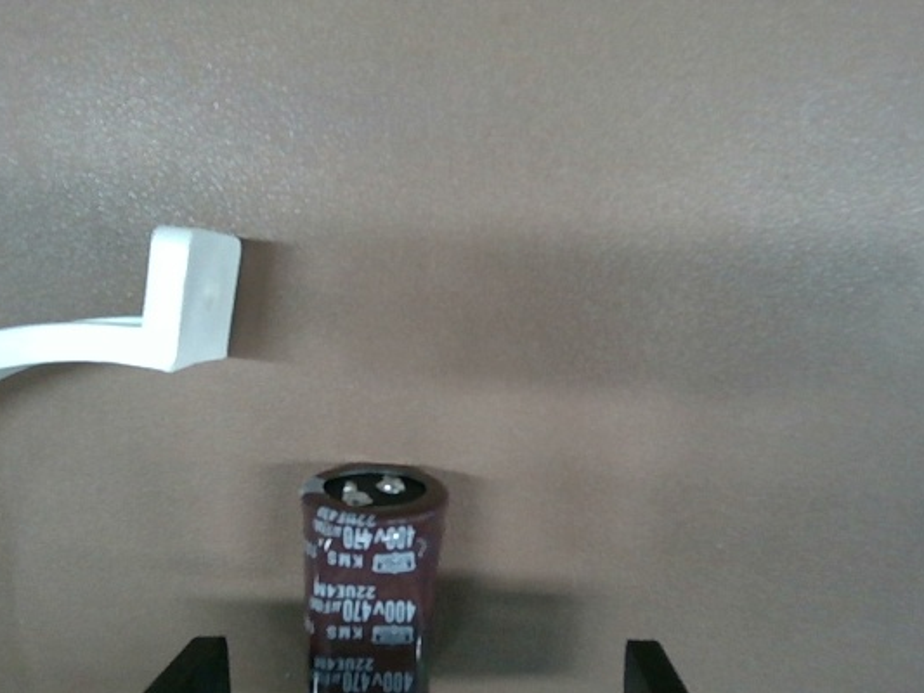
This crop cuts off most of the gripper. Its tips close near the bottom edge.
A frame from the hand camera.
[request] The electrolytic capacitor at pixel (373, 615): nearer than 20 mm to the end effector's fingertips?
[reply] no
